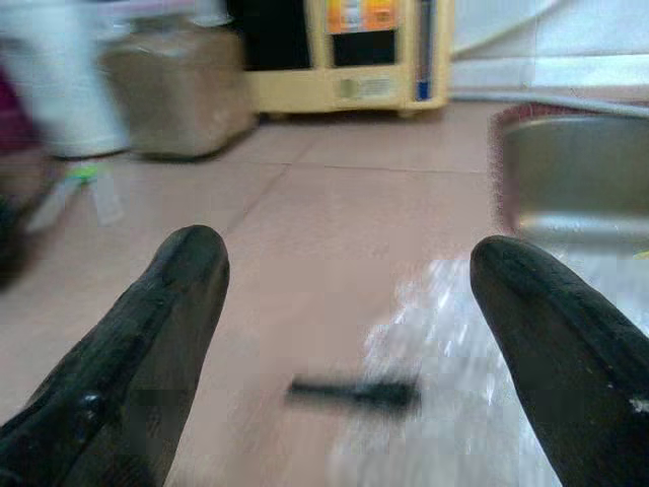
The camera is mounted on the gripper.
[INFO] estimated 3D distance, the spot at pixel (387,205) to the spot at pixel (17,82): 42 centimeters
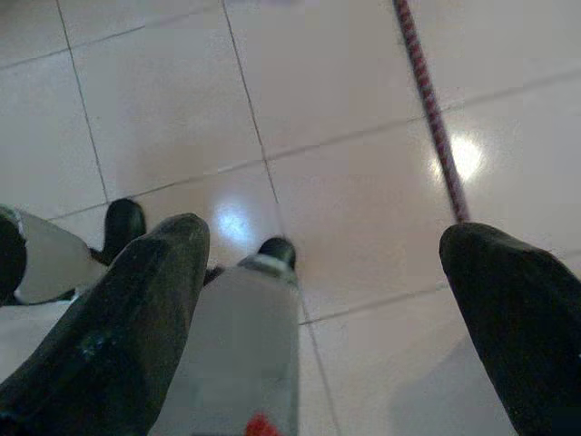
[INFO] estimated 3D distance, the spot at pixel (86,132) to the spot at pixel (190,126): 19 centimeters
